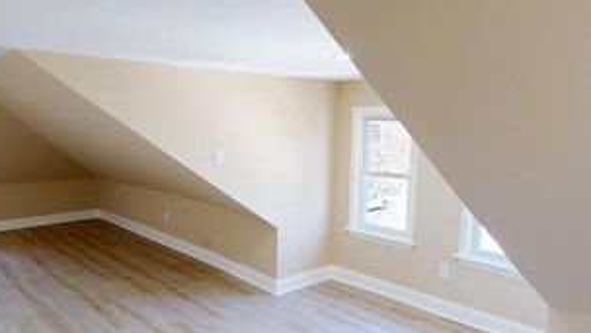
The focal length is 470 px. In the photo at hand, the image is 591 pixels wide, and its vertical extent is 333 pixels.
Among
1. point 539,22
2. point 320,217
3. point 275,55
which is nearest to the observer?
point 539,22

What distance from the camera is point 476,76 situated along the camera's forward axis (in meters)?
1.36

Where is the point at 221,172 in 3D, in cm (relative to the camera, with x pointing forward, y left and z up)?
(404, 66, -6)

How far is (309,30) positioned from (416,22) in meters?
1.15

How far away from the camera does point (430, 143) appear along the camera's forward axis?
68.5 inches

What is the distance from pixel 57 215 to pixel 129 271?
279 cm

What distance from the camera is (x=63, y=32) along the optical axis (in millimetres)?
2446

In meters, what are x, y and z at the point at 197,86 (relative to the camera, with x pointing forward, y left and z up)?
(3.87, 0.83, 0.65)

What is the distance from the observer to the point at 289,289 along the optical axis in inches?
180

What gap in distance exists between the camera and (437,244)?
13.7 ft

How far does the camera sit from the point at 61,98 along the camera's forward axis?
3562 mm

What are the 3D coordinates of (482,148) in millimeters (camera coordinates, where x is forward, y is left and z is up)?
(1661, -623, 54)

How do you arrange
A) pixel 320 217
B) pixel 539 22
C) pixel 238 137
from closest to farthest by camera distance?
pixel 539 22, pixel 238 137, pixel 320 217

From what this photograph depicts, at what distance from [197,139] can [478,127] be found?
2.69 metres

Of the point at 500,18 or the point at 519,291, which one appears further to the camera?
the point at 519,291

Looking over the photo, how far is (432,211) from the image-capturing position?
4212mm

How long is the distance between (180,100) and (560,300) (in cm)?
290

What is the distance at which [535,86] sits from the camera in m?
1.32

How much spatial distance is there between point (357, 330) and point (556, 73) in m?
2.98

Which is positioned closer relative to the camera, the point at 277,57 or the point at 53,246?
the point at 277,57

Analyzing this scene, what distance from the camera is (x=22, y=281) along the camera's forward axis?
4.40m

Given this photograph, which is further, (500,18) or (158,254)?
(158,254)

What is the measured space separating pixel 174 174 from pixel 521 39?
3.60 meters
